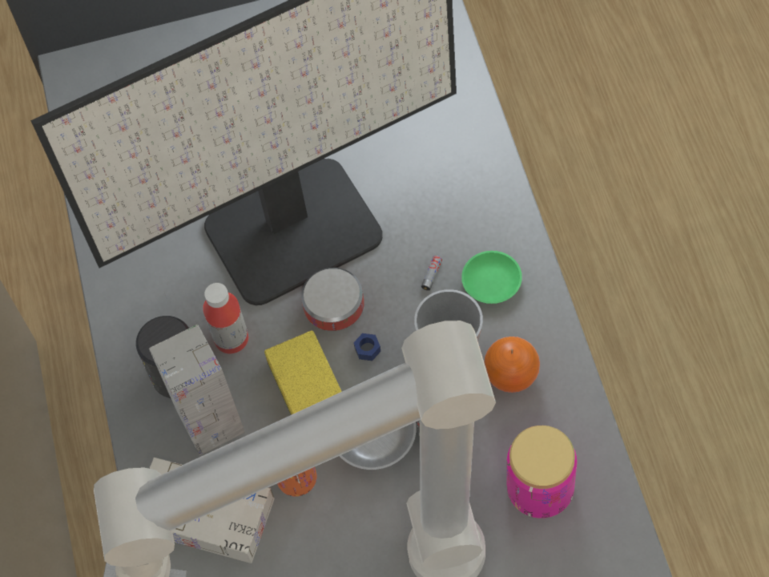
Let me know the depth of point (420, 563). ~1.98 m
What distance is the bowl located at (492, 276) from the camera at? ~2.21 m
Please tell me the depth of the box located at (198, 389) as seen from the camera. ~1.96 m
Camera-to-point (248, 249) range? ~2.25 m
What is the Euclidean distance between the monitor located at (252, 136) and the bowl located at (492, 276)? ~0.41 m
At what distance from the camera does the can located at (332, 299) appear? ~2.17 m
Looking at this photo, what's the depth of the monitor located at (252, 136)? ~2.02 m
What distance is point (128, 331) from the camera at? ~2.21 m
